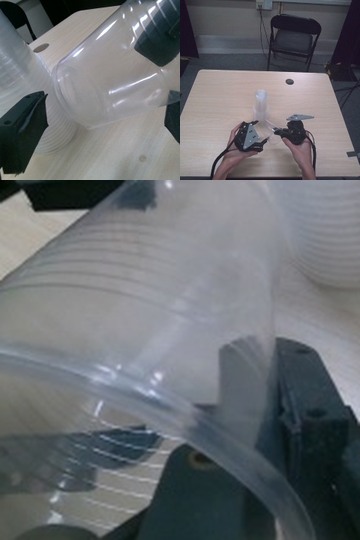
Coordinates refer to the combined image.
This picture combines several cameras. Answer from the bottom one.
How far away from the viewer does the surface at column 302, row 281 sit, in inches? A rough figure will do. 9
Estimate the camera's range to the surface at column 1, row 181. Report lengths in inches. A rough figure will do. 6
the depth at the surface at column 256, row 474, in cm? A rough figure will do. 7
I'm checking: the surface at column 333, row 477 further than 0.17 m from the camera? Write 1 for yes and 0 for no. 0
